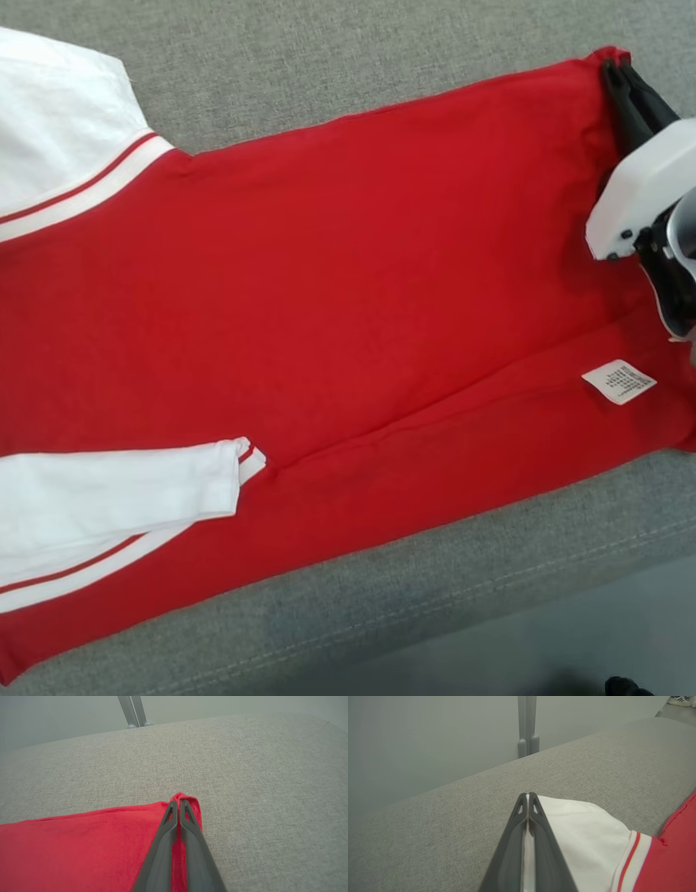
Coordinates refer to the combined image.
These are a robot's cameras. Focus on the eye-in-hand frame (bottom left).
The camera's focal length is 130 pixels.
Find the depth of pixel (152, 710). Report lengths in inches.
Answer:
roughly 19.5 inches
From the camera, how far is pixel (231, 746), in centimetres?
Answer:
roughly 18.9 centimetres
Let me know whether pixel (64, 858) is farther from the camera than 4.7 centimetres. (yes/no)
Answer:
yes
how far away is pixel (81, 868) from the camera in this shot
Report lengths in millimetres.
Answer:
roughly 104 millimetres
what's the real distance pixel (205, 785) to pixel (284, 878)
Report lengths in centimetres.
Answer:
roughly 10.2 centimetres
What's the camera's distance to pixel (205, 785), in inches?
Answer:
roughly 5.9 inches
